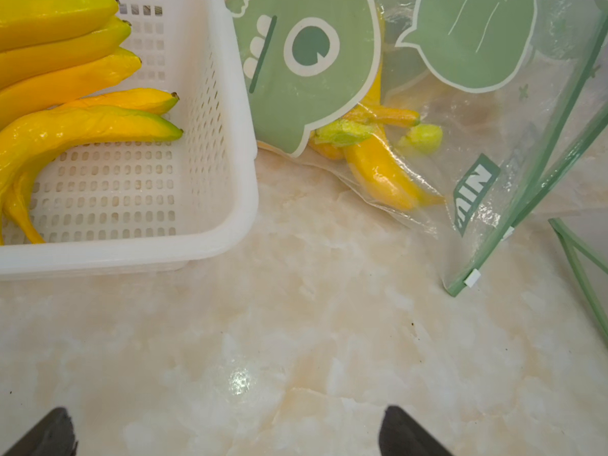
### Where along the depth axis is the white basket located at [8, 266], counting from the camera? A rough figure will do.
Around 5 inches.

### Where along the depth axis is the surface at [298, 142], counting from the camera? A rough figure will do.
Around 11 inches.

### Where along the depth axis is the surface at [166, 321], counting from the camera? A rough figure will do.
Around 10 inches.

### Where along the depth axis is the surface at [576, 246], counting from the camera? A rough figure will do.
Around 15 inches.

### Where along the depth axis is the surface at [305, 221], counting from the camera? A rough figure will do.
Around 13 inches.

